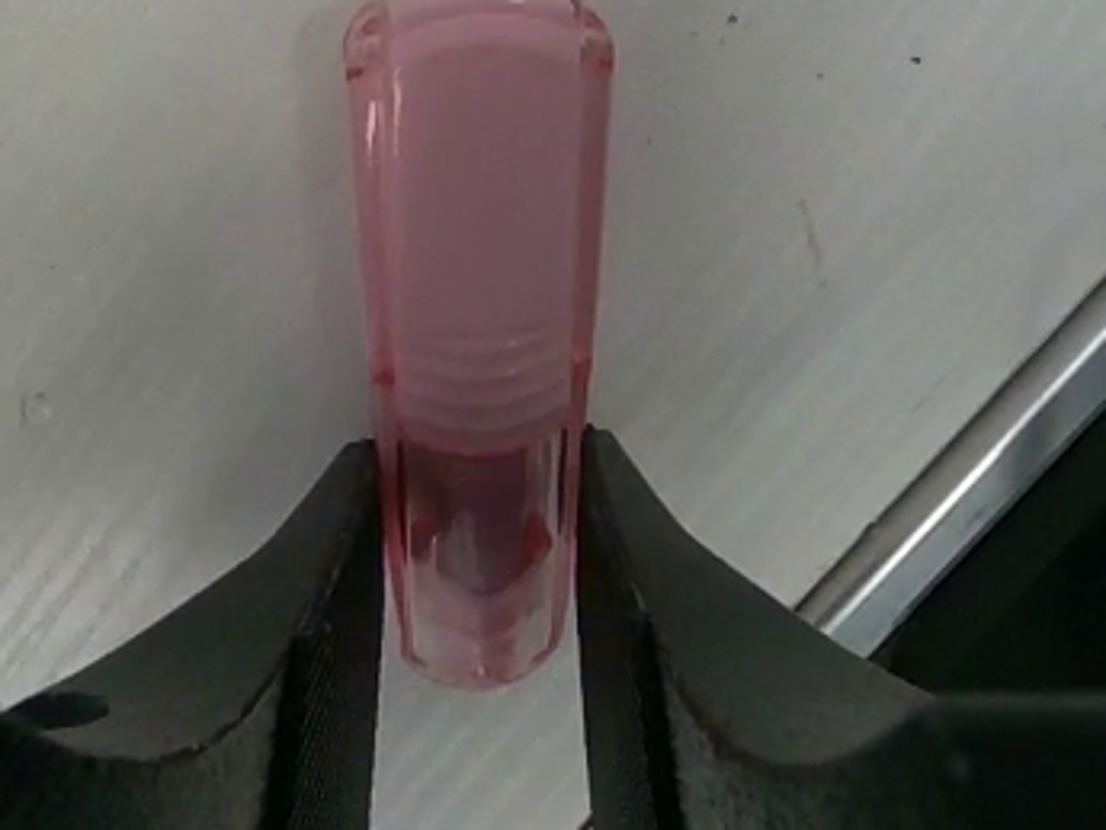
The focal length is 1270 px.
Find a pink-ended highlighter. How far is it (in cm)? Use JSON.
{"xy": [479, 81], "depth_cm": 12.9}
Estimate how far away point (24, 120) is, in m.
0.126
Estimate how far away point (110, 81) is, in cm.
12.7
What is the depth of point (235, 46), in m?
0.128
